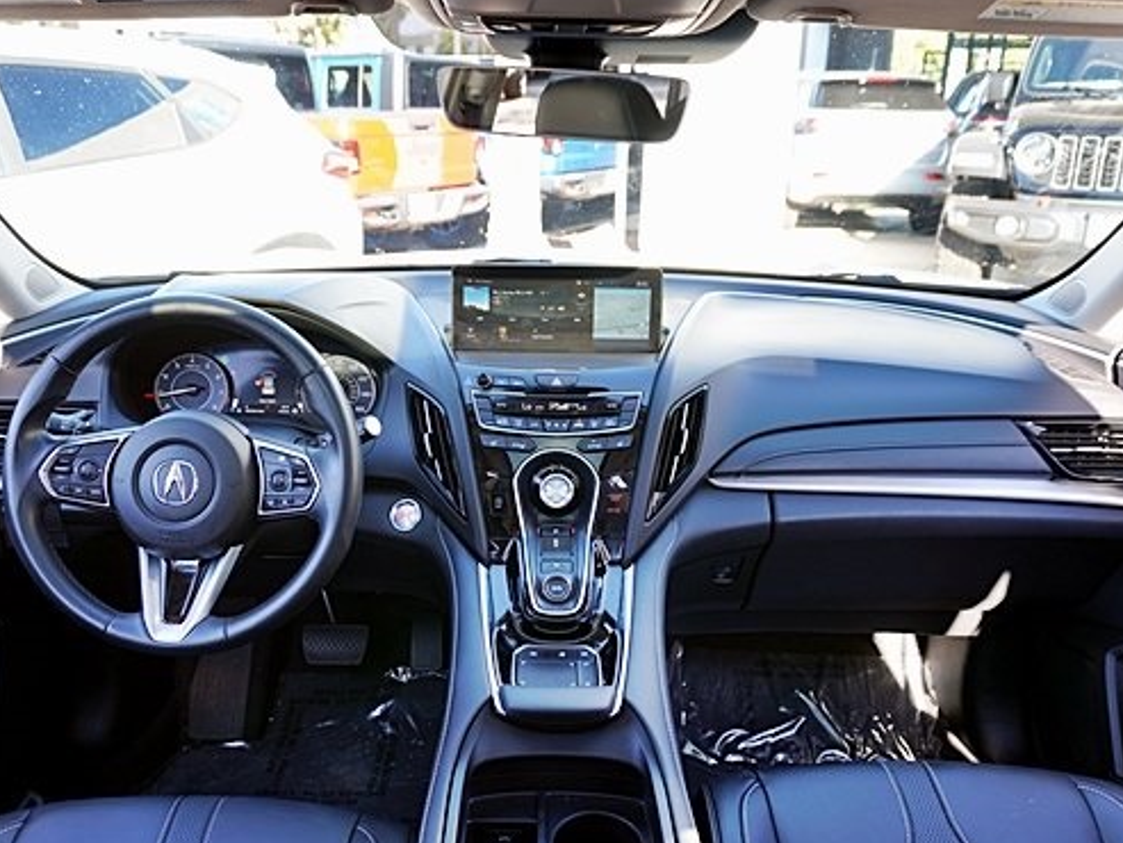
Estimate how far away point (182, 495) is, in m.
0.965
